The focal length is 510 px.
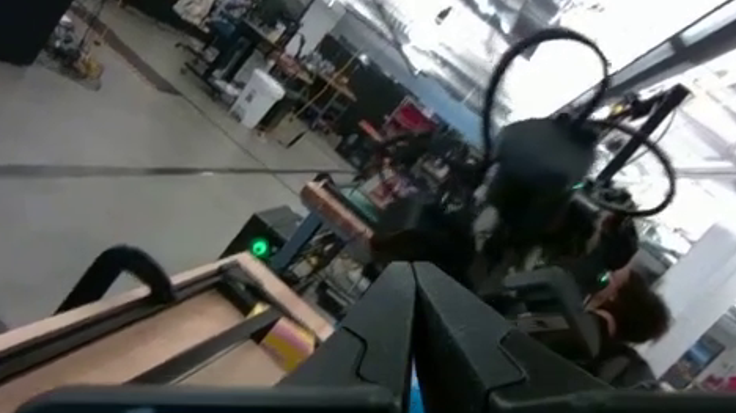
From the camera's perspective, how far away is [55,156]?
2.60m

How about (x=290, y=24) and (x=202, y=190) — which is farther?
(x=290, y=24)

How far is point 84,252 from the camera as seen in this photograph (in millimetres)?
2122

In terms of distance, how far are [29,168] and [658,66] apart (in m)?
3.24

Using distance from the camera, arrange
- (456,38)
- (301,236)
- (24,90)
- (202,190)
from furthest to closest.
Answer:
(456,38) > (202,190) > (24,90) > (301,236)

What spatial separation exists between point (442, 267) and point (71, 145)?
118.60 inches

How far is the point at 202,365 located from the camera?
0.993ft

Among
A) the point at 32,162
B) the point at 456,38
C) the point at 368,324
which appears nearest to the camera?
the point at 368,324

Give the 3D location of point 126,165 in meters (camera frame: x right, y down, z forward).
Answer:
(-1.452, -0.247, 3.054)

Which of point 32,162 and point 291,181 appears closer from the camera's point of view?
point 32,162

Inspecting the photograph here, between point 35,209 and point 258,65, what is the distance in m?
3.65

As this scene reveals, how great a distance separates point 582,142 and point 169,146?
3.79 meters

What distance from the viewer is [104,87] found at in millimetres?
3875

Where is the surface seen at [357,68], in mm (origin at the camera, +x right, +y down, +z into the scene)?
(-109, -1453, 5328)

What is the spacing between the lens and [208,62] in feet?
18.27

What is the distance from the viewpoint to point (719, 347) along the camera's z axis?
14.485ft

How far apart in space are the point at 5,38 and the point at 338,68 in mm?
3054

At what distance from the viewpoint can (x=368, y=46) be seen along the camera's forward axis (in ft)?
17.21

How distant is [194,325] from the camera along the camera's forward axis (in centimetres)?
64.2

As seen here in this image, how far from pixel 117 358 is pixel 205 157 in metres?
3.76

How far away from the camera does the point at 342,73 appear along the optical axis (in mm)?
5361

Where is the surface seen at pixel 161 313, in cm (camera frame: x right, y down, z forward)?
(-25.1, 12.9, 61.9)

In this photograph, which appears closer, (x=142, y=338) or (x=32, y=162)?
(x=142, y=338)
